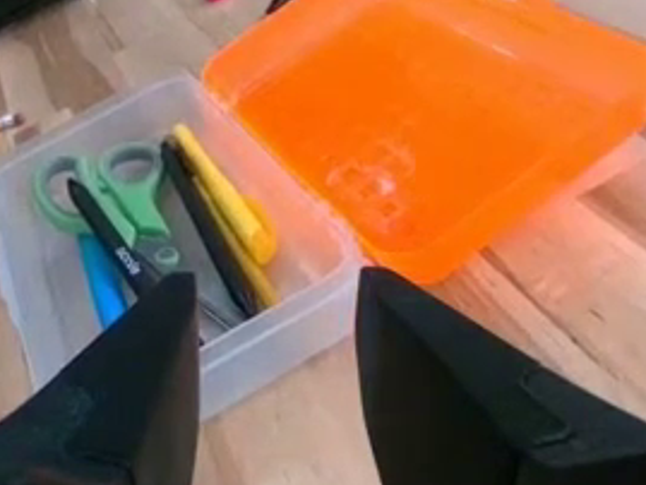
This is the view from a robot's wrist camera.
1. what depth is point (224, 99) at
44.6 centimetres.
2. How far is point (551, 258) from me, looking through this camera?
31.6 centimetres.
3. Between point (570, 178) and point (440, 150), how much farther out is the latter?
5.9 centimetres.
